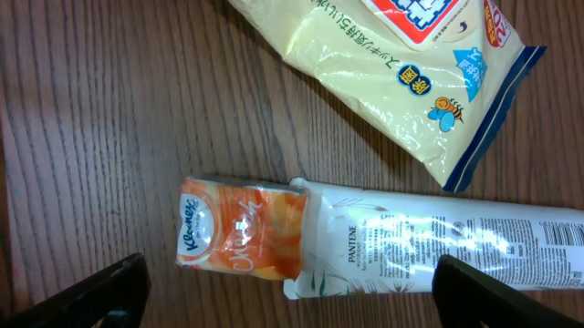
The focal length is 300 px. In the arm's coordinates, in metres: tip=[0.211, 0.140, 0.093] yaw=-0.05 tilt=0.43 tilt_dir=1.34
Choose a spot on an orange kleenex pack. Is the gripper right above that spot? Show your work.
Orange kleenex pack: at (239, 236)
Spot straight below the gripper: (279, 224)
Offset right in the picture ≈ -0.022 m
Offset up in the picture ≈ -0.006 m
Picture right, in the arm's axes = (cos(yaw), sin(yaw)) = (cos(-0.05), sin(-0.05)) = (0.999, -0.050)
Picture up, in the arm's axes = (-sin(yaw), cos(yaw)) = (0.050, 0.999)
Move = offset right · picture right + offset up · picture up = -0.022 · (0.999, -0.050) + (-0.006) · (0.050, 0.999) = (-0.022, -0.005) m
New position = tip + move = (0.211, 0.140) + (-0.022, -0.005) = (0.189, 0.135) m
Length of the move = √((-0.022)² + (-0.005)²) = 0.023 m
Lined up (within 0.02 m)? 0.023 ≥ 0.02, so no
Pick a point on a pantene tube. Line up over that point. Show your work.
Pantene tube: at (456, 246)
Spot straight below the gripper: (279, 224)
Offset right in the picture ≈ 0.102 m
Offset up in the picture ≈ -0.012 m
Picture right, in the arm's axes = (cos(yaw), sin(yaw)) = (cos(-0.05), sin(-0.05)) = (0.999, -0.050)
Picture up, in the arm's axes = (-sin(yaw), cos(yaw)) = (0.050, 0.999)
Move = offset right · picture right + offset up · picture up = 0.102 · (0.999, -0.050) + (-0.012) · (0.050, 0.999) = (0.101, -0.017) m
New position = tip + move = (0.211, 0.140) + (0.101, -0.017) = (0.312, 0.123) m
Length of the move = √(0.101² + (-0.017)²) = 0.102 m
Lined up before the move (within 0.02 m)? 0.102 ≥ 0.02, so no
